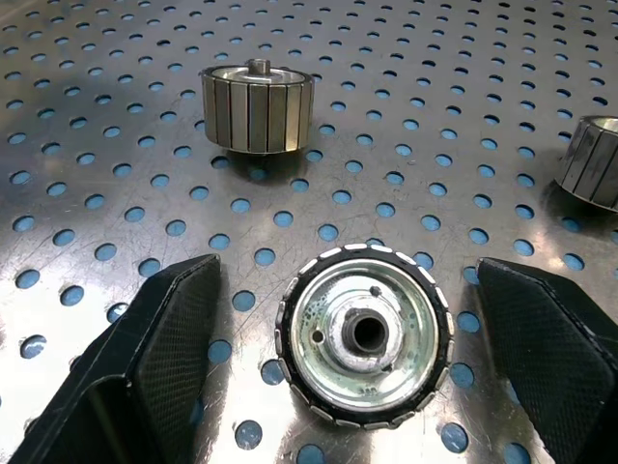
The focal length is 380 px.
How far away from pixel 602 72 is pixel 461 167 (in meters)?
0.11

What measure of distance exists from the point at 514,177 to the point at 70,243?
14.7 centimetres

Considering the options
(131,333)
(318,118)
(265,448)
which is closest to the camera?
(131,333)

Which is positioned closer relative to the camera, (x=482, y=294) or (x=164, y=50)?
(x=482, y=294)

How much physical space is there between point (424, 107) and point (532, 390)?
4.43 inches

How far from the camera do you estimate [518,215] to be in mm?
125

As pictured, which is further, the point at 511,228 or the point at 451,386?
the point at 511,228

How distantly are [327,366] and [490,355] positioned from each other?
4.7cm

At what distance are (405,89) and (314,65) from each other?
0.04m

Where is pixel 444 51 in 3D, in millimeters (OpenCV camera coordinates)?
(68, -86, 179)

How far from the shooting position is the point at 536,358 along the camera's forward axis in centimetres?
7.6

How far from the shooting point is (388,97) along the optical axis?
156 millimetres

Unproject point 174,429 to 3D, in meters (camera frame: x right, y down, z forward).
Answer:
(-0.023, 0.036, 0.070)

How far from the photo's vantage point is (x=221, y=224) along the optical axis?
0.12m

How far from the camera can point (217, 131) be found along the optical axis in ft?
0.39

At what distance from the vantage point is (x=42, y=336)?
9.6 cm

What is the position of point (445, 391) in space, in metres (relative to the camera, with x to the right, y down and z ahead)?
(0.036, 0.040, 0.094)

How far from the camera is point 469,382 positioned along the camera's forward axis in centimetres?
9.5

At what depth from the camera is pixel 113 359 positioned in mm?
61

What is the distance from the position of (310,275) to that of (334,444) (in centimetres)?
3.9

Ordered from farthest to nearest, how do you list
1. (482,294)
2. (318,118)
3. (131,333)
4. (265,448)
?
(318,118)
(482,294)
(265,448)
(131,333)

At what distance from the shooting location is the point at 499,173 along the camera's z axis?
0.14m
